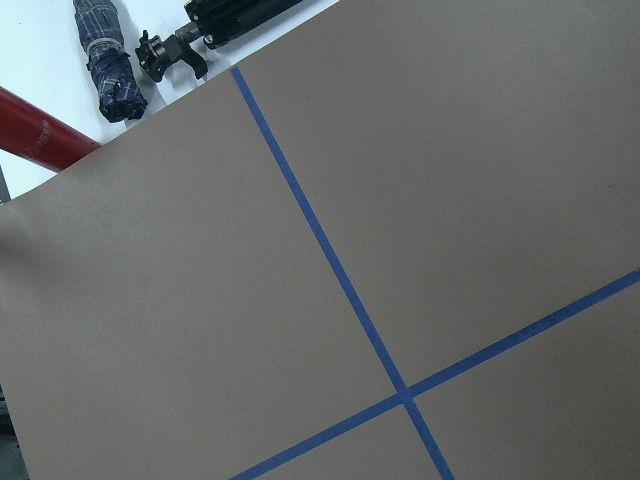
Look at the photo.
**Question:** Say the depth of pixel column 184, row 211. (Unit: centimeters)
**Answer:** The camera is 51.0 centimeters from pixel column 184, row 211.

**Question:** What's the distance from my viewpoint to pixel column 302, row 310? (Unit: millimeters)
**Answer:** 465 millimeters or so.

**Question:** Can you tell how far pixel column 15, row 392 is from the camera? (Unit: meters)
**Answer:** It's roughly 0.515 meters from the lens.

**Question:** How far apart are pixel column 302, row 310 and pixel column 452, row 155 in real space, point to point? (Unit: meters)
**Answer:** About 0.214 meters.

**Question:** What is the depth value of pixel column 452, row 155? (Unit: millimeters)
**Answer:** 461 millimeters from the camera.

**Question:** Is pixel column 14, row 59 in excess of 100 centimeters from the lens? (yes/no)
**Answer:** No.

